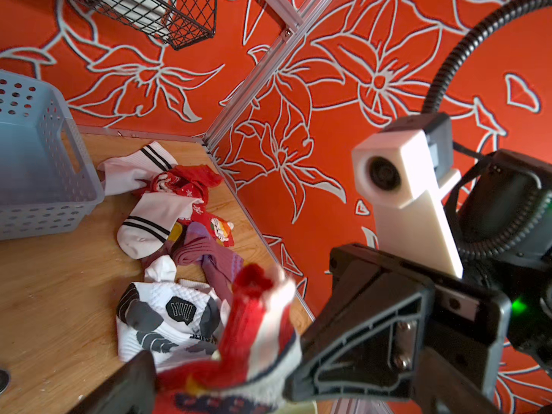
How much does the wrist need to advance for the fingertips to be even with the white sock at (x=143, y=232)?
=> 29.5 centimeters
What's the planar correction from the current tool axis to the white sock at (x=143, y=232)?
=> 22.6 centimeters left, 12.0 centimeters down
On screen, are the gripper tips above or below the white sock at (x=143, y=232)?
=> below
